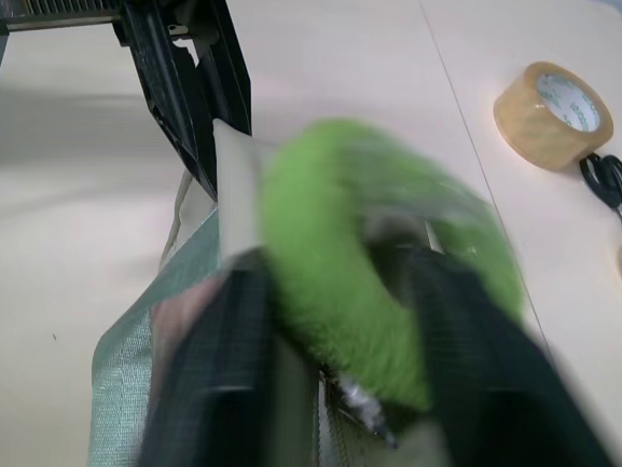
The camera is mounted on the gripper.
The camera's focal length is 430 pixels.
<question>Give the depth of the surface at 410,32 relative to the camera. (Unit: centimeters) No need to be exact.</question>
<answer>Approximately 45 cm.</answer>
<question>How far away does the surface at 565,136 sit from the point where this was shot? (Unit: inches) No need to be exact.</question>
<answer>About 16 in.</answer>
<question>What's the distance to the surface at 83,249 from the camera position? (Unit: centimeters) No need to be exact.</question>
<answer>It's about 24 cm away.</answer>
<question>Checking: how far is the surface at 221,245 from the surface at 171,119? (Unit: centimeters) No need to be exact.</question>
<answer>I get 6 cm.</answer>
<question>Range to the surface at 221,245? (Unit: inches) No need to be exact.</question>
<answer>I'd estimate 4 in.</answer>
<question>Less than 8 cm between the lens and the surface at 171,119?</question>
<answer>No</answer>
